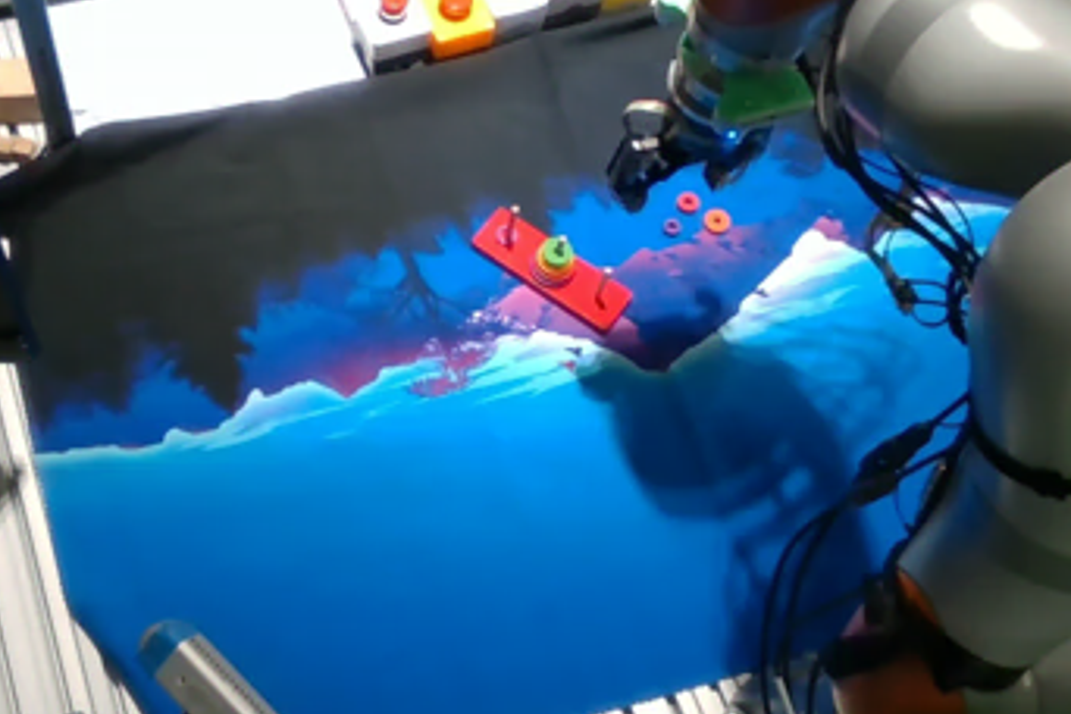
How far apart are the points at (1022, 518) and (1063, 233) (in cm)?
20.8
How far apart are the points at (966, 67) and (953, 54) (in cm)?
1.1
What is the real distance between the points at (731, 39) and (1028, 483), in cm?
42.3
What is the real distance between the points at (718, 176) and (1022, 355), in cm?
62.8
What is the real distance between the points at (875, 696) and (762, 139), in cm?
53.4
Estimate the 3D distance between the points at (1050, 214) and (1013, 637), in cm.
30.2
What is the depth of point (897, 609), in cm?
94.8
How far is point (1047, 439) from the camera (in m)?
0.773
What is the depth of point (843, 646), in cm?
98.8
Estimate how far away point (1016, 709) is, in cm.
93.1
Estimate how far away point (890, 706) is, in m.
0.951
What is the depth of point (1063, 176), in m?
0.742
